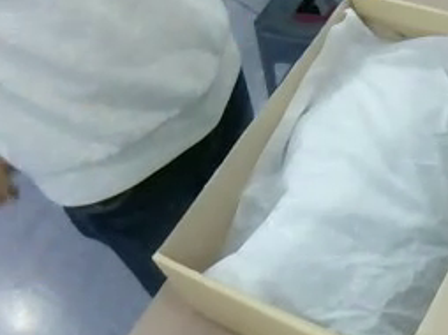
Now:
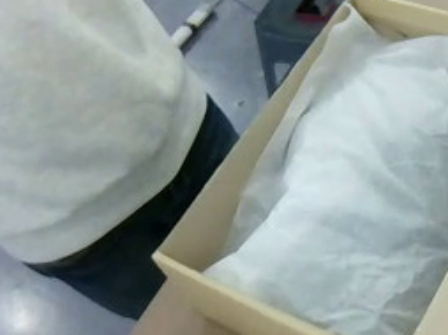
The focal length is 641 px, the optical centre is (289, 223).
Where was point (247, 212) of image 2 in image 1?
[247, 212]
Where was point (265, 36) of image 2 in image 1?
[265, 36]
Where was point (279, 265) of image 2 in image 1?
[279, 264]
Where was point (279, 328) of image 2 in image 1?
[279, 328]
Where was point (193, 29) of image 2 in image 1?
hidden
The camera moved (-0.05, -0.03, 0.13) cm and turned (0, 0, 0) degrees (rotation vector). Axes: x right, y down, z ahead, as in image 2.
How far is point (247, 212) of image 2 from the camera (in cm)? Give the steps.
In image 1: (247, 212)
Lens distortion: small
With the camera's turn undone = (247, 212) rotated by (0, 0, 0) degrees = (247, 212)
Shift in x = 247 - 247 = 0 px, too small to triangulate
Depth by eye ≈ 56.4 cm
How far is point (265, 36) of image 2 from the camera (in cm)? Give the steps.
In image 1: (265, 36)
Lens distortion: too large to triangulate
Depth by eye ≈ 152.3 cm
